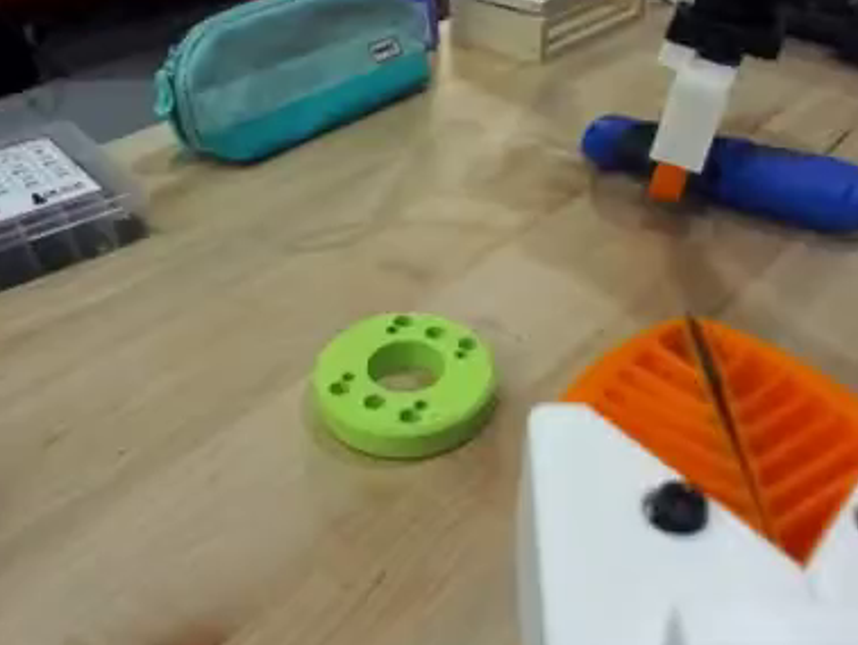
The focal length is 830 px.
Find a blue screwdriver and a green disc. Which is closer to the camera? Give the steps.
Blue screwdriver: pixel (816, 191), depth ~ 52.6 cm
Green disc: pixel (407, 369), depth ~ 42.8 cm
Comparison: 42.8 < 52.6
Answer: green disc
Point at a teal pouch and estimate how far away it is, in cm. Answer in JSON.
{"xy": [300, 60], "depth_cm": 63.0}
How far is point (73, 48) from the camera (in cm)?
164.8
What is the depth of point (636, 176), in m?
0.60
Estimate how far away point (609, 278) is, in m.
0.50
